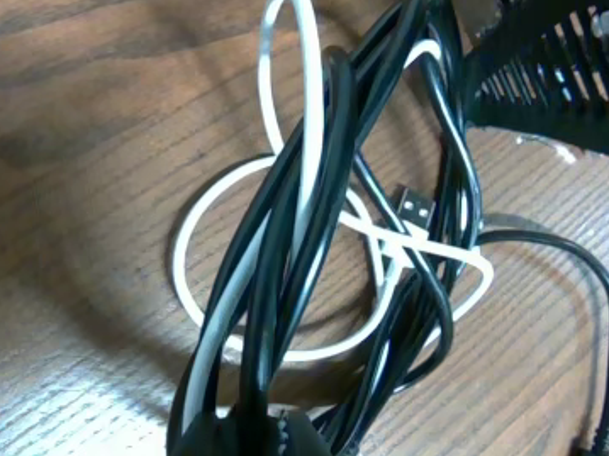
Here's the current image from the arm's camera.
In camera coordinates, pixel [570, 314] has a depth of 242 mm.
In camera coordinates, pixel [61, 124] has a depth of 144 mm.
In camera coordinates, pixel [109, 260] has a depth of 148 mm.
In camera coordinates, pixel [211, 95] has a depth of 167 mm.
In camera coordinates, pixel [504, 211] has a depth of 226 mm.
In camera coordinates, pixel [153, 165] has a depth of 156 mm.
